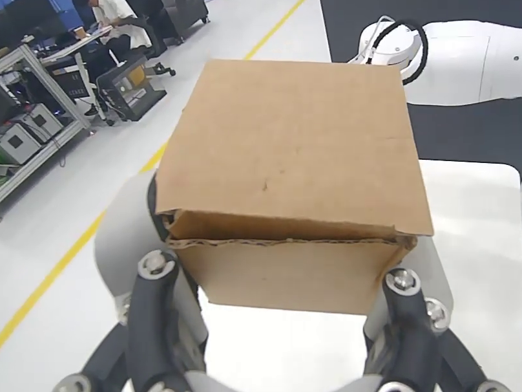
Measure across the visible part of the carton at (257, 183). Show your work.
Actual span ≈ 7.9 cm
Endpoints: (156, 177), (426, 194)
Apparent span = sqrt((426 - 156)^2 + (194 - 177)^2) = 271 px
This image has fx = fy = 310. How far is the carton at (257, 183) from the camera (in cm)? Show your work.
Distance = focal length * actual span / apparent span = 310 * 7.9 / 271 = 9.0 cm
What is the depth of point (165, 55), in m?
4.081
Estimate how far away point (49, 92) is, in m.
2.728
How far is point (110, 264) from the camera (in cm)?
8.9
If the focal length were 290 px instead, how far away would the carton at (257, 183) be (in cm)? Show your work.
Distance = focal length * actual span / apparent span = 290 * 7.9 / 271 = 8.5 cm
